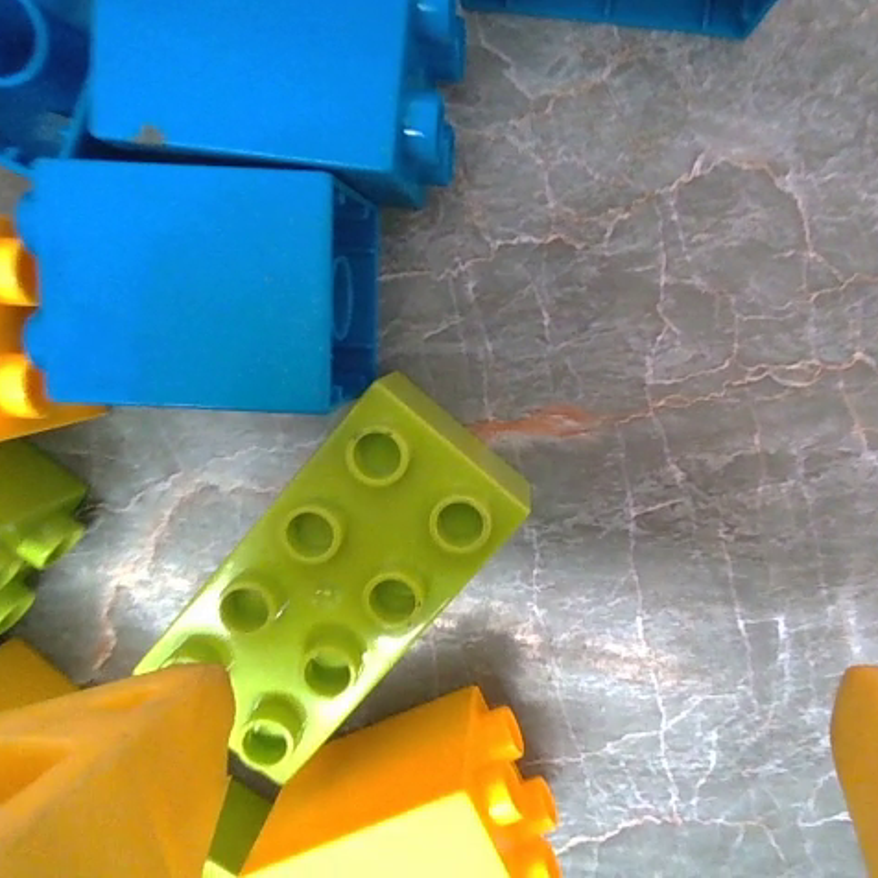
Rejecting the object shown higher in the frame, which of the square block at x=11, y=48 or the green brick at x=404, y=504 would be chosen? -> the green brick
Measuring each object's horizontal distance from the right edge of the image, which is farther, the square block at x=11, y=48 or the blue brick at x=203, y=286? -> the square block
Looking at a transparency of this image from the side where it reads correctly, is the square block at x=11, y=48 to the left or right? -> left
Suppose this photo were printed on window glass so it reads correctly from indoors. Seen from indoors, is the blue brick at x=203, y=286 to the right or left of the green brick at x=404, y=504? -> left
